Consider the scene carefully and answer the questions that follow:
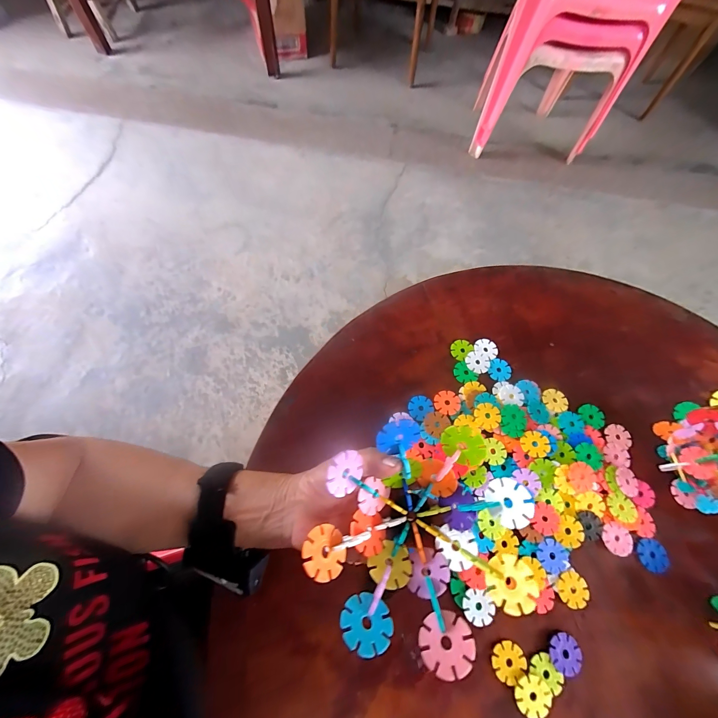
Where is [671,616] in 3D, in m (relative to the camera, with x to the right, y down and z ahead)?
(0.323, 0.265, 0.323)

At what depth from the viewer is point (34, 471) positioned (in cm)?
22.6

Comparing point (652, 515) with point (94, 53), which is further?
point (94, 53)

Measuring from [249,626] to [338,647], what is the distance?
86 mm

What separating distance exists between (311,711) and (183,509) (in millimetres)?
212

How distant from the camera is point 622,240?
1.208m

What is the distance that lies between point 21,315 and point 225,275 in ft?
1.975

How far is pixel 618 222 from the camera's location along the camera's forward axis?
122.7 centimetres

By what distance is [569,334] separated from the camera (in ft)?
1.452

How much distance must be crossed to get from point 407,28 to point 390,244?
47.79 inches

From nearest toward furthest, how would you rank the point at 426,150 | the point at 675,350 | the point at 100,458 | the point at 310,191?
the point at 100,458
the point at 675,350
the point at 310,191
the point at 426,150

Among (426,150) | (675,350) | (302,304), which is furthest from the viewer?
(426,150)

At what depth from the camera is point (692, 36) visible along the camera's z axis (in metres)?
1.296

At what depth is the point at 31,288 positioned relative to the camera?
0.989m

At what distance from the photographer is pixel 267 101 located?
1.409m

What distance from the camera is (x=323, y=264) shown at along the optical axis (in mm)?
1136

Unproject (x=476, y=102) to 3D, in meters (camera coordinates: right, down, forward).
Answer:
(0.524, -1.146, 1.402)

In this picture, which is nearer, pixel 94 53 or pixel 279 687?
pixel 279 687

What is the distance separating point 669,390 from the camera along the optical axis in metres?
0.413

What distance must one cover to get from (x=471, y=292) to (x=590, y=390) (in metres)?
0.203

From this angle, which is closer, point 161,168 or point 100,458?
point 100,458

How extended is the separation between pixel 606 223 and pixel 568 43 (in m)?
0.613

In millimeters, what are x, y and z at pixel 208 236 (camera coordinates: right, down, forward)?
(-539, -440, 1123)
